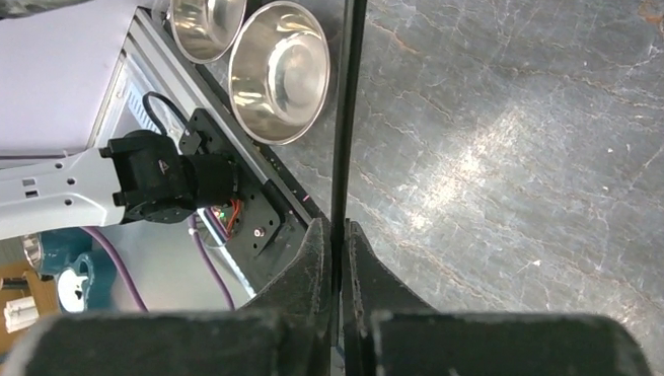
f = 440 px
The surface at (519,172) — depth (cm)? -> 33.2 centimetres
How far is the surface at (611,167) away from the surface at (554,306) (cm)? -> 11.1 centimetres
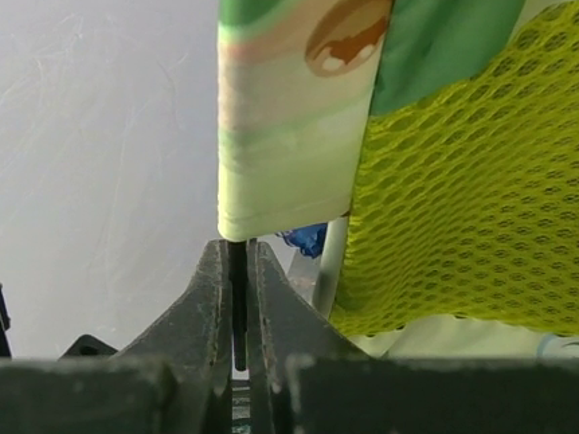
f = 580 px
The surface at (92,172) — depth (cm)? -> 62.0 centimetres
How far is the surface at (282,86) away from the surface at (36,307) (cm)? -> 61.1 centimetres
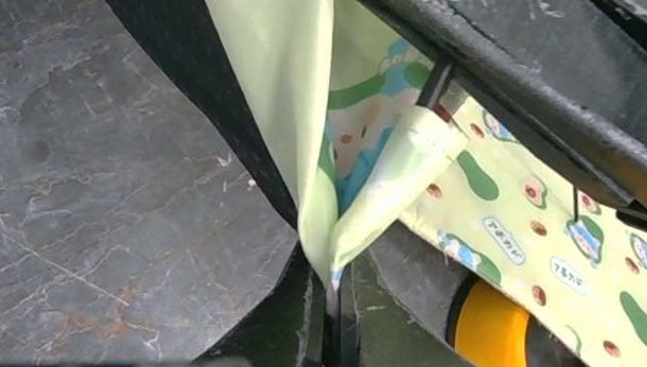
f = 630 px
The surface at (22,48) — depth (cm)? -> 35.6 centimetres
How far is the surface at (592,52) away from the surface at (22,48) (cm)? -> 33.3 centimetres
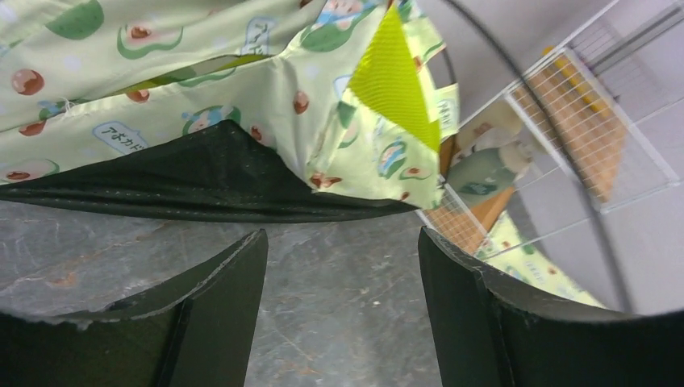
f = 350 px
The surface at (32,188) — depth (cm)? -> 30.0 centimetres
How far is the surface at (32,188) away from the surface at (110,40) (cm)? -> 16.4 centimetres
